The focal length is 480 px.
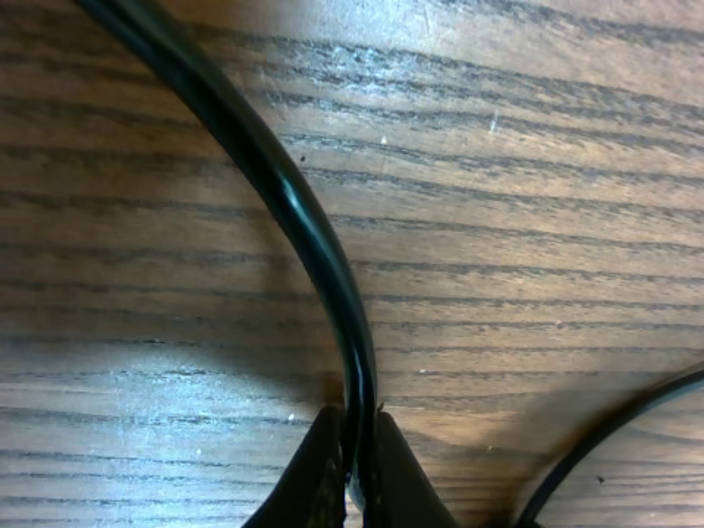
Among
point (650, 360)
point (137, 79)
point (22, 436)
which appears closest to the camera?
point (137, 79)

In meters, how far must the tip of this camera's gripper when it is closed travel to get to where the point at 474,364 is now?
0.030

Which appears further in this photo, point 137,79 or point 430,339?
point 430,339

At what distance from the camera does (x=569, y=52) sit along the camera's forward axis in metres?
0.076

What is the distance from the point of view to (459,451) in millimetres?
118

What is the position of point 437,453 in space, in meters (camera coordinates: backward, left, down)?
(-0.116, -0.021, 0.047)

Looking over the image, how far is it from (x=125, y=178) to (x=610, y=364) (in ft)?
0.377

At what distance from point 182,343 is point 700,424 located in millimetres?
152

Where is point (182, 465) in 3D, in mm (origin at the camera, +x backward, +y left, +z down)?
(-97, 34, 41)

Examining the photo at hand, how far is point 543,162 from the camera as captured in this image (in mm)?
85

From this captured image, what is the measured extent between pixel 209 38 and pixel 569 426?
0.123m

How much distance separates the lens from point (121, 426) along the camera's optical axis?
0.089 meters

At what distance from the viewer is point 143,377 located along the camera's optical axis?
8.5 centimetres

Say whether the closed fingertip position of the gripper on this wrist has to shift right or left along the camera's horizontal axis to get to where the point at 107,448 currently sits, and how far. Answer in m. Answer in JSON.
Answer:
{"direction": "left", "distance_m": 0.047}

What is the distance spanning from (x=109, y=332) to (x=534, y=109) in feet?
0.263

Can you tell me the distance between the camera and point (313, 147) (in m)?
0.073

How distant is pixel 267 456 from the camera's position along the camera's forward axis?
102 mm

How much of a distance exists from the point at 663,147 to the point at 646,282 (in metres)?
0.032

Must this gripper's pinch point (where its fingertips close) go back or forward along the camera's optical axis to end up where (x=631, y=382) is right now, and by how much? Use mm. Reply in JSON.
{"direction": "forward", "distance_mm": 27}

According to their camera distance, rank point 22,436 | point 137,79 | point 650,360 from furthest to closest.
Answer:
point 650,360, point 22,436, point 137,79

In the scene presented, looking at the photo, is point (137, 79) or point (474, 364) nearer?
point (137, 79)

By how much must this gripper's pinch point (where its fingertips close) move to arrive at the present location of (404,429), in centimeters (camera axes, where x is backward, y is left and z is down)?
(-1.3, -1.1, 0.4)

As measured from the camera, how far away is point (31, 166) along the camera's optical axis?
2.56 inches

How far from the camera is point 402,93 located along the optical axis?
0.239 ft

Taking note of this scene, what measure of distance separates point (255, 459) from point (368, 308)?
1.68 inches

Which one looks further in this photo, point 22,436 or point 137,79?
point 22,436

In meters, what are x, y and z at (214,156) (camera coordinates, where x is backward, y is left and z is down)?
(-0.070, 0.020, -0.016)
